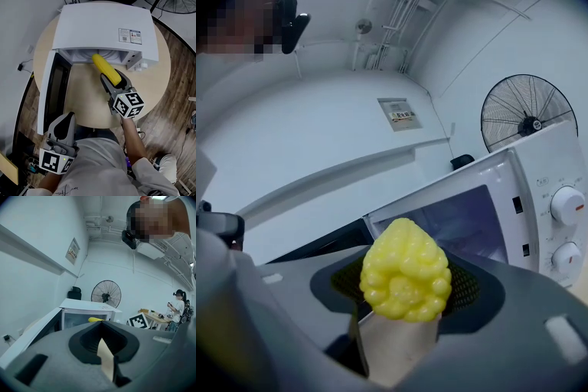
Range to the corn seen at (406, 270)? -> The estimated depth of the corn seen at (406, 270) from the camera is 64 mm.
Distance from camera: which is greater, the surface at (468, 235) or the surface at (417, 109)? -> Depth comparison of the surface at (468, 235) and the surface at (417, 109): the farther is the surface at (417, 109).
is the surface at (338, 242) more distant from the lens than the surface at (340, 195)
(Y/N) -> N
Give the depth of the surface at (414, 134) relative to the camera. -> The scene depth at the surface at (414, 134) is 1230 mm.
